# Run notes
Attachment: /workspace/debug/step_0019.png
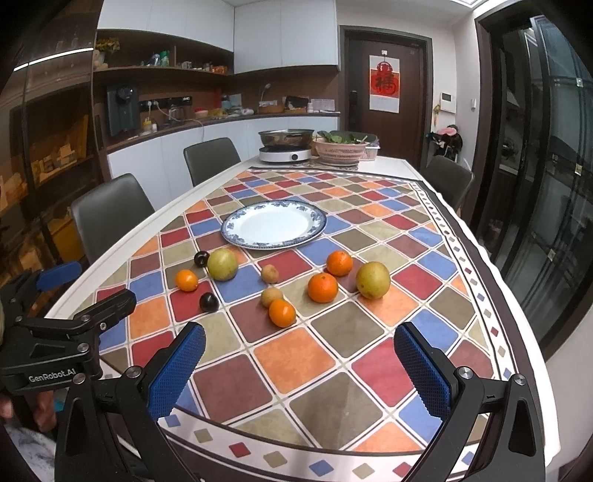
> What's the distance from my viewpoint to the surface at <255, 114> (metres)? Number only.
2.05
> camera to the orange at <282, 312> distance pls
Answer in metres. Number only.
0.26
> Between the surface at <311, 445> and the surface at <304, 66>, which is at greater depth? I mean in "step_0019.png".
surface at <304, 66>
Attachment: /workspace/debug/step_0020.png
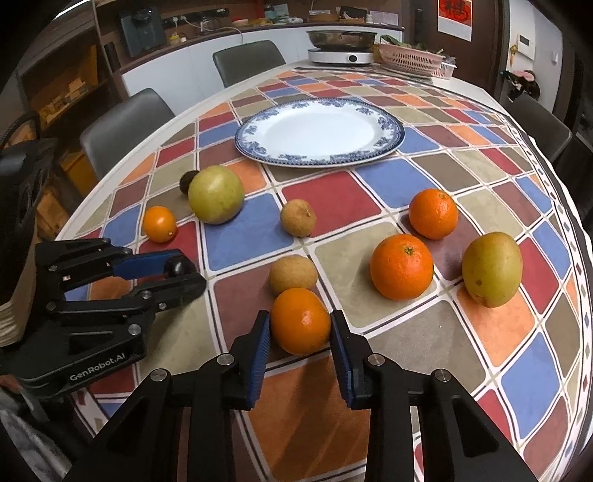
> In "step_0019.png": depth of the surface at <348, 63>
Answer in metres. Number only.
1.76
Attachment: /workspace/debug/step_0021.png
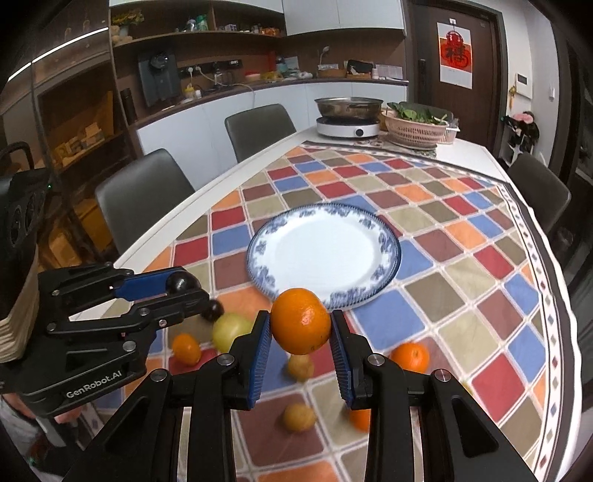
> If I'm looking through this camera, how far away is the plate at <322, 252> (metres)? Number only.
0.33
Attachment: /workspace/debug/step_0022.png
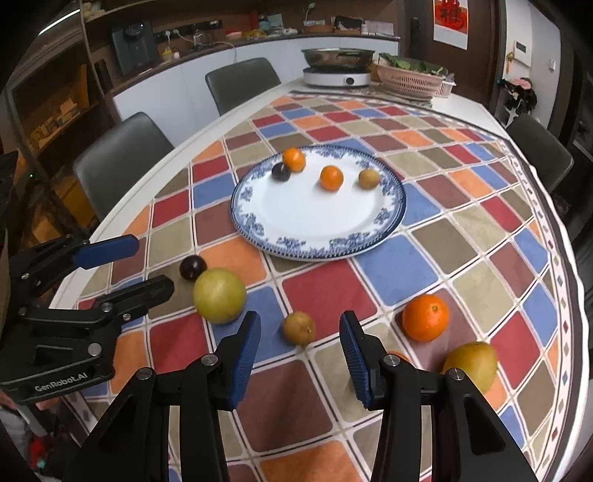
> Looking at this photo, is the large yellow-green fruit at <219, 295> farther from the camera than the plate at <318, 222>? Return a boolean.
false
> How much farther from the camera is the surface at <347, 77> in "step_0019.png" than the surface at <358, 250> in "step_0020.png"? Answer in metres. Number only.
1.68
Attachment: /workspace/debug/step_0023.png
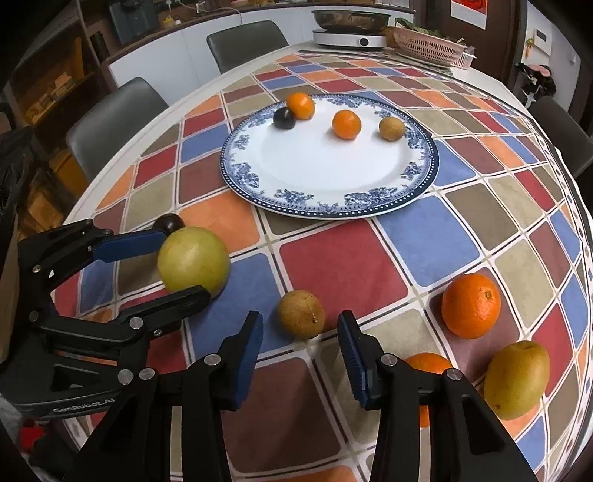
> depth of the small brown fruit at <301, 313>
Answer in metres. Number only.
0.11
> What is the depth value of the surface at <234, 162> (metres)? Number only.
0.20
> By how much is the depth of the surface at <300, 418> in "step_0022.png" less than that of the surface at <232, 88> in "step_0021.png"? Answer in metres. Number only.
1.05
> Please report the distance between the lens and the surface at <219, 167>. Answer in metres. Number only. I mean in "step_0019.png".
1.08
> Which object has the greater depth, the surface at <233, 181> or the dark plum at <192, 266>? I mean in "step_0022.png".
surface at <233, 181>
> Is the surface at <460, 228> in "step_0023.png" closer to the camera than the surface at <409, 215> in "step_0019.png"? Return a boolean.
true
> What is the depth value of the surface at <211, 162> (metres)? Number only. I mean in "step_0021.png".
1.12
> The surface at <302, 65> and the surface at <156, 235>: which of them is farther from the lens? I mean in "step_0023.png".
surface at <302, 65>
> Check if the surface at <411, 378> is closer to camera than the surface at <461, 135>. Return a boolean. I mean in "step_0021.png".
true
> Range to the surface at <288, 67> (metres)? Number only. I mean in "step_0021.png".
1.76
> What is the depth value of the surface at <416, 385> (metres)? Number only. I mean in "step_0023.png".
0.06
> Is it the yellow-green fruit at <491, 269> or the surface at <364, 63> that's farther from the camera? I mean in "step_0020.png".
surface at <364, 63>
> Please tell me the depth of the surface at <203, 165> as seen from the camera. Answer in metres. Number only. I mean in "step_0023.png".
0.22
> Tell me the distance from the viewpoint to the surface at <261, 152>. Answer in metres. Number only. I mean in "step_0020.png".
0.23
